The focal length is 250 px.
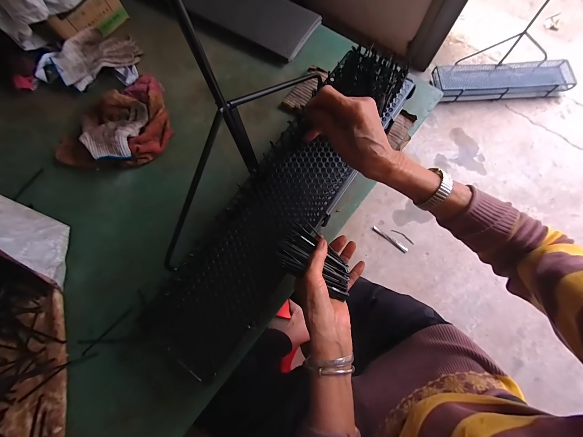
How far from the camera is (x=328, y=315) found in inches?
11.92

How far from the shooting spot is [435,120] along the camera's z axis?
4.072 feet

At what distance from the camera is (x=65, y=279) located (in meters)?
0.462

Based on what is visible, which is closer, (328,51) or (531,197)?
(328,51)

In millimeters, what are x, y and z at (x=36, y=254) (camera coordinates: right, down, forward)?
(-453, 65, 440)

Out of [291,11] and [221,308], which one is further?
[291,11]

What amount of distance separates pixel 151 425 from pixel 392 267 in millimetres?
959

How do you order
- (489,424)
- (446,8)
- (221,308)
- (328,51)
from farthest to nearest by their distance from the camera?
(446,8) > (328,51) > (221,308) > (489,424)

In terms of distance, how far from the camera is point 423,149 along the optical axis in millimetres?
1231

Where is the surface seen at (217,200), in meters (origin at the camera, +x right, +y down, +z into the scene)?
(-0.145, -0.035, 0.484)

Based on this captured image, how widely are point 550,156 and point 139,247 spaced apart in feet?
5.729

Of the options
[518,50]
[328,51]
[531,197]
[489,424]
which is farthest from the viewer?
[518,50]

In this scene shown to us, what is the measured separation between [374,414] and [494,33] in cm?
207.5

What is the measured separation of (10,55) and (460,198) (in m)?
0.911

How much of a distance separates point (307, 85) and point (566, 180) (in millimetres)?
1423

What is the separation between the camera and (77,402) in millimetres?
419

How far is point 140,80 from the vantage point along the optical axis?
22.06 inches

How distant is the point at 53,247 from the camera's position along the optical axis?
463 mm

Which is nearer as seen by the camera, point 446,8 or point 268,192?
point 268,192

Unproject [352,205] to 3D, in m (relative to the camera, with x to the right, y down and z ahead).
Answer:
(0.122, -0.026, 0.493)

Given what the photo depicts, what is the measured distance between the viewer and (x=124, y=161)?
0.520 meters

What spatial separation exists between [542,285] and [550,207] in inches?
51.94

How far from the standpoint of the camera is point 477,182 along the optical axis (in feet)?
3.877
